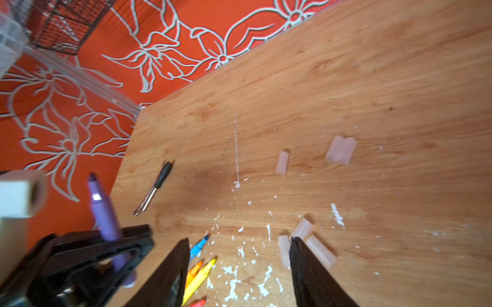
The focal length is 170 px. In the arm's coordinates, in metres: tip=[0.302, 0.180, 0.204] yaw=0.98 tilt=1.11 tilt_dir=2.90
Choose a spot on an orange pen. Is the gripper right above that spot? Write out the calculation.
Orange pen: pixel (193, 271)
Where the gripper would land: (319, 251)
Offset right in the image ≈ -0.220 m
Offset up in the image ≈ -0.025 m
Image right, in the arm's axes = (cos(yaw), sin(yaw)) = (cos(0.98), sin(0.98)) = (0.557, 0.830)
Image up, in the arm's axes = (-sin(yaw), cos(yaw)) = (-0.830, 0.557)
Move = offset right · image right + offset up · image up = -0.220 · (0.557, 0.830) + (-0.025) · (-0.830, 0.557) = (-0.102, -0.197) m
Target = tip + move = (0.302, 0.180) + (-0.102, -0.197) = (0.200, -0.017) m
Distance to move = √((-0.102)² + (-0.197)²) = 0.222 m
Lined up (within 0.02 m)? 0.222 ≥ 0.02, so no
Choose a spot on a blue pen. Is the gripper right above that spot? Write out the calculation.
Blue pen: pixel (195, 250)
Where the gripper would land: (319, 251)
Offset right in the image ≈ -0.219 m
Offset up in the image ≈ 0.006 m
Image right, in the arm's axes = (cos(yaw), sin(yaw)) = (cos(0.98), sin(0.98)) = (0.557, 0.830)
Image up, in the arm's axes = (-sin(yaw), cos(yaw)) = (-0.830, 0.557)
Move = offset right · image right + offset up · image up = -0.219 · (0.557, 0.830) + 0.006 · (-0.830, 0.557) = (-0.127, -0.178) m
Target = tip + move = (0.302, 0.180) + (-0.127, -0.178) = (0.175, 0.002) m
Distance to move = √((-0.127)² + (-0.178)²) = 0.219 m
Lined up (within 0.02 m)? 0.219 ≥ 0.02, so no
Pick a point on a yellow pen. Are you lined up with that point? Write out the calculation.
Yellow pen: pixel (190, 289)
Where the gripper would land: (319, 251)
Offset right in the image ≈ -0.222 m
Offset up in the image ≈ -0.050 m
Image right, in the arm's axes = (cos(yaw), sin(yaw)) = (cos(0.98), sin(0.98)) = (0.557, 0.830)
Image up, in the arm's axes = (-sin(yaw), cos(yaw)) = (-0.830, 0.557)
Move = offset right · image right + offset up · image up = -0.222 · (0.557, 0.830) + (-0.050) · (-0.830, 0.557) = (-0.082, -0.212) m
Target = tip + move = (0.302, 0.180) + (-0.082, -0.212) = (0.220, -0.032) m
Distance to move = √((-0.082)² + (-0.212)²) = 0.227 m
Lined up (within 0.02 m)? 0.227 ≥ 0.02, so no
